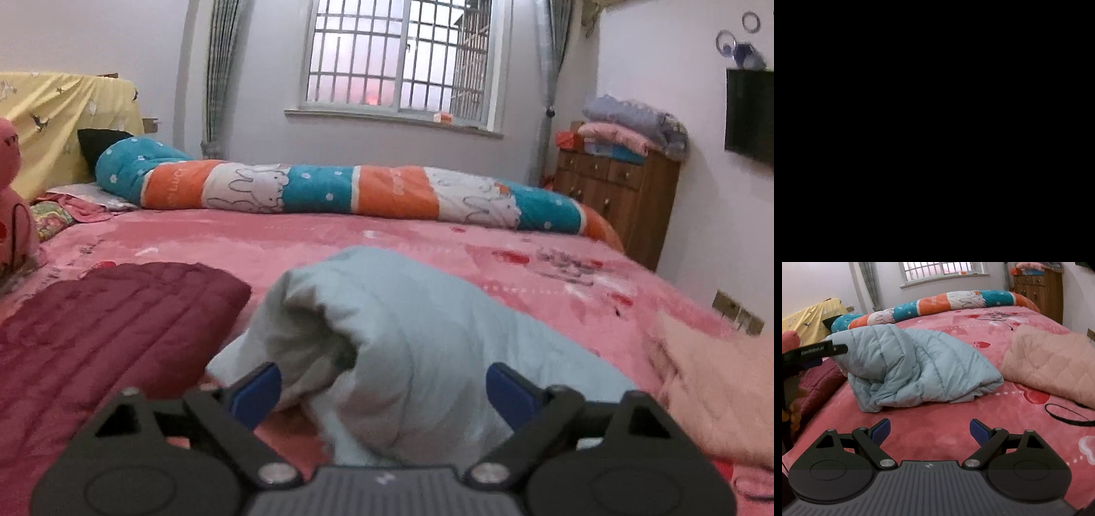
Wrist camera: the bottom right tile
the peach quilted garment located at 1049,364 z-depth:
21.8 centimetres
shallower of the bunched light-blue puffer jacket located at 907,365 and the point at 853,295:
The bunched light-blue puffer jacket located at 907,365
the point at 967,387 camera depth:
24.3 centimetres
